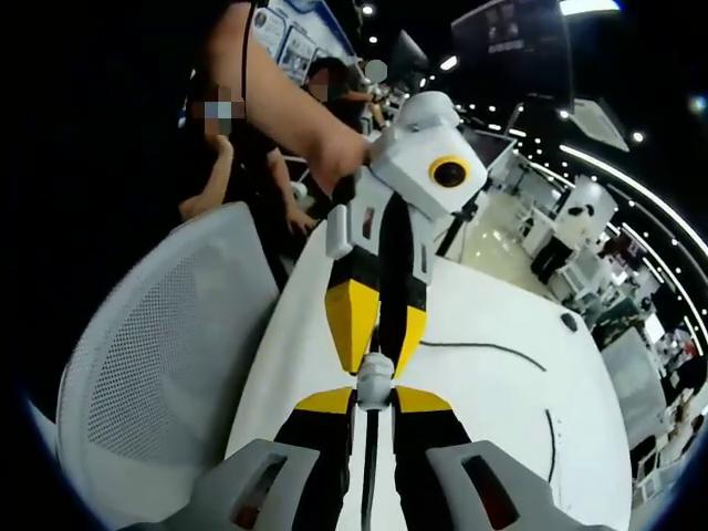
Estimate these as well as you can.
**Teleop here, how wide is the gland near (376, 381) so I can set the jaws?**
18 mm

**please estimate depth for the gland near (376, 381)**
111 mm

